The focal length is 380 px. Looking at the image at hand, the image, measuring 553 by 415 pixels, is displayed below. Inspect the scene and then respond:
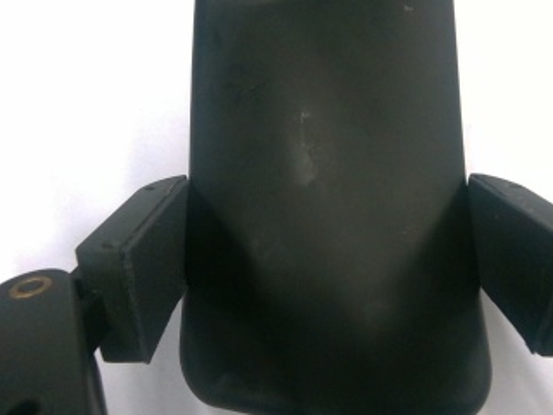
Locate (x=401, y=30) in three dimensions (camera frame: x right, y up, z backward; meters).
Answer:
(0.033, 0.046, -0.096)

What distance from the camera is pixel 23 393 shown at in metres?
0.05

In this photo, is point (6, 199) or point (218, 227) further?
point (6, 199)

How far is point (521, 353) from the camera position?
0.11 metres

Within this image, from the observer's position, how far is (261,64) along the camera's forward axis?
0.10 metres

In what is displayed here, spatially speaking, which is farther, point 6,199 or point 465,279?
point 6,199

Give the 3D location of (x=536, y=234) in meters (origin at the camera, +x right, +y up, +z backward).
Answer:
(0.052, -0.005, -0.072)

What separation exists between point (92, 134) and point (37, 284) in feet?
0.30

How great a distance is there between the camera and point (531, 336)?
0.244ft

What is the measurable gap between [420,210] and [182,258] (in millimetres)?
60

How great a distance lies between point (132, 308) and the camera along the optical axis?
0.07 meters

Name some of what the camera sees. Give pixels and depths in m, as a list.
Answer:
- case [324, 173]: 0.091 m

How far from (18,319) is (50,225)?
89 millimetres

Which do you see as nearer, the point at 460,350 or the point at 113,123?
the point at 460,350

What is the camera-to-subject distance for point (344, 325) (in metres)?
0.09

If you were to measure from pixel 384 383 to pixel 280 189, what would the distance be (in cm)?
5.1

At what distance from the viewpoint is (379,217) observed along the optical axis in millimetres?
89

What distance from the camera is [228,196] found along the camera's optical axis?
9.4 cm
